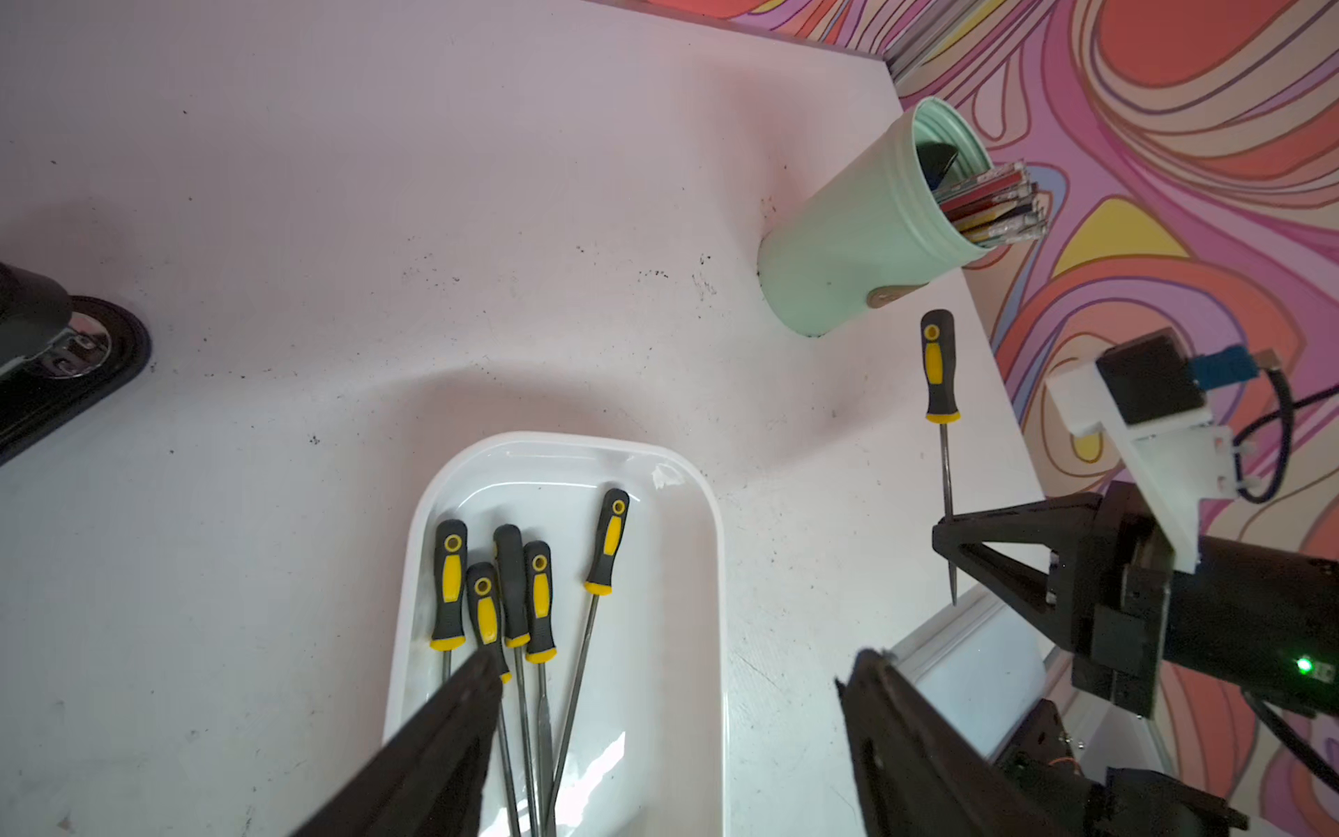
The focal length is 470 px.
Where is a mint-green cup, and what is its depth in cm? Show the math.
Location: (872, 239)
Edge pixels: (835, 175), (925, 283)
Size in pixels = √((925 − 835)² + (283 − 175)²) = 141 px
Real size ≈ 10.1 cm
Distance = focal length × real size ÷ size in pixels = 470 × 10.1 ÷ 141 = 33.7 cm
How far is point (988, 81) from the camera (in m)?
0.599
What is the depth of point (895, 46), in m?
0.664
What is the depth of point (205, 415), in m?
0.228
